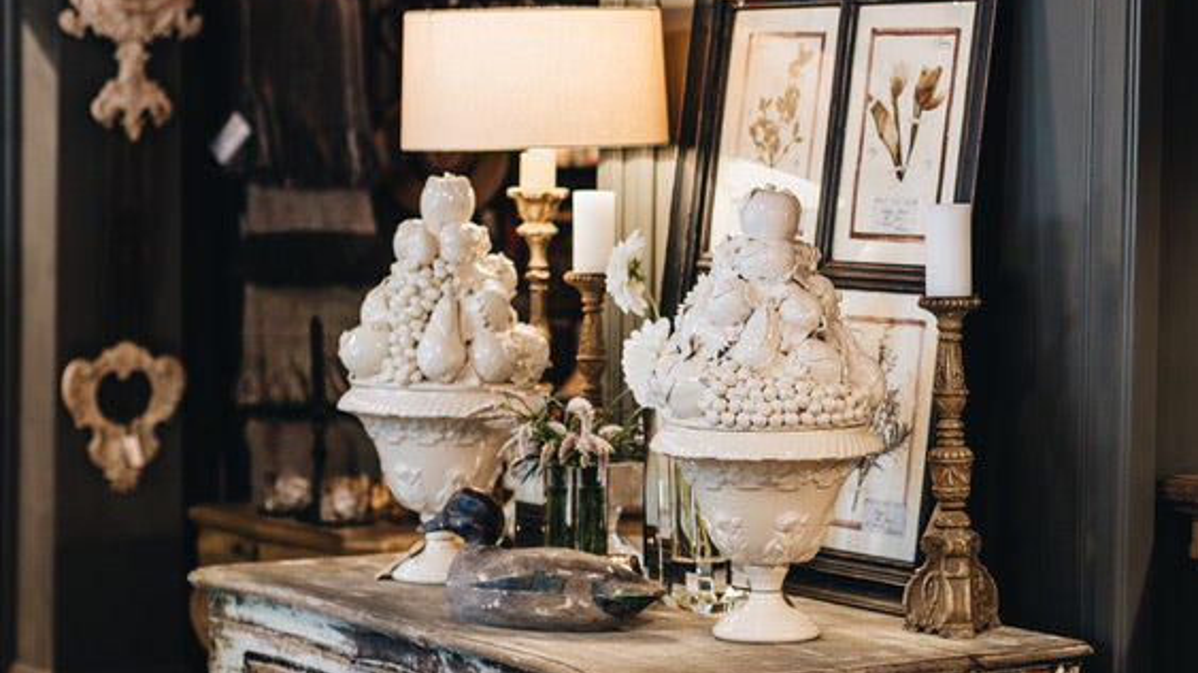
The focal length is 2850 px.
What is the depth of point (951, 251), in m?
3.73
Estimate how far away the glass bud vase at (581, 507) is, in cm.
409.0
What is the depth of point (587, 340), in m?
4.54
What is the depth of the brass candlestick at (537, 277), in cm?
468.4
